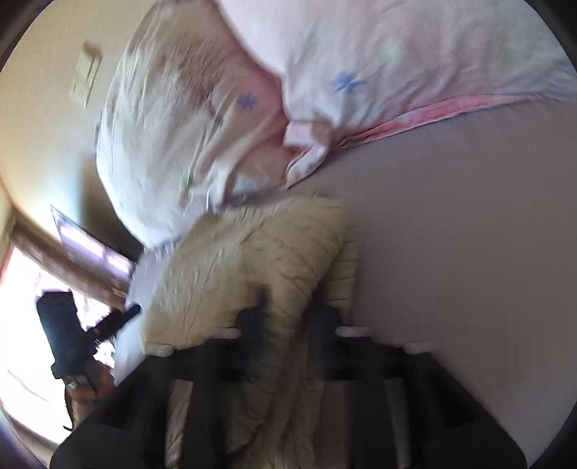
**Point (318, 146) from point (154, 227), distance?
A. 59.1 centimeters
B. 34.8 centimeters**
B

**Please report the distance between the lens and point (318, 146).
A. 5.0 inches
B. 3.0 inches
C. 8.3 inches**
C

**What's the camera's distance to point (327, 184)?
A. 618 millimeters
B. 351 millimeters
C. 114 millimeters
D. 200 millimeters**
D

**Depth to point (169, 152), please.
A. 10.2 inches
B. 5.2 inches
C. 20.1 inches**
A

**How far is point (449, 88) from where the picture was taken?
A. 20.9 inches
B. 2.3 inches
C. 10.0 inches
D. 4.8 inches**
D

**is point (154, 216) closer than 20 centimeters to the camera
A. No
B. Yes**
A

